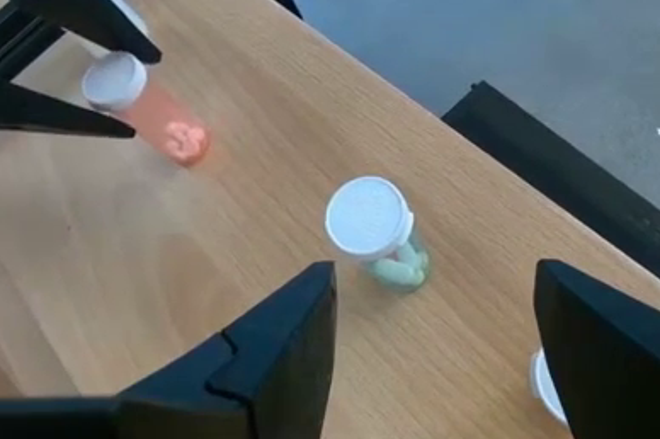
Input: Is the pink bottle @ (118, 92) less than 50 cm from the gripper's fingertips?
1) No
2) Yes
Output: 2
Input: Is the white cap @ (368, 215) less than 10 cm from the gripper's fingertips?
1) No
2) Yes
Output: 2
